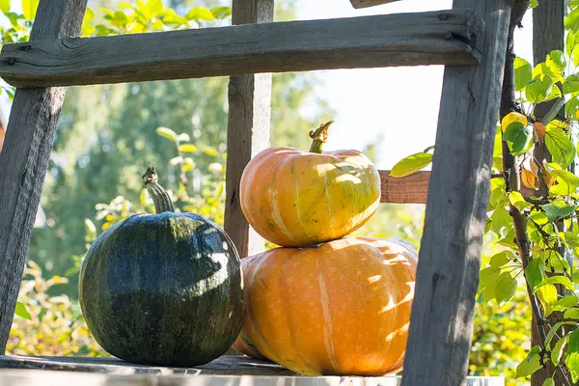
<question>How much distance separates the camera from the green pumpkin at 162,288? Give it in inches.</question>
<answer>62 in.</answer>
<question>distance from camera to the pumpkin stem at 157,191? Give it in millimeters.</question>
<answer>1714 mm.</answer>
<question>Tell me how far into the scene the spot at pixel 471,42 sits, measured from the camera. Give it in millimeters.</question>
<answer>1428 mm.</answer>
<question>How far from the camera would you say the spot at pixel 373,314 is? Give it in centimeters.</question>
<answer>162 cm.</answer>
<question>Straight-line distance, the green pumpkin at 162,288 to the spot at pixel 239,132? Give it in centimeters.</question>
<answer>60 cm.</answer>
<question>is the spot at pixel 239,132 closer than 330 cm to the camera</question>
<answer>Yes.</answer>
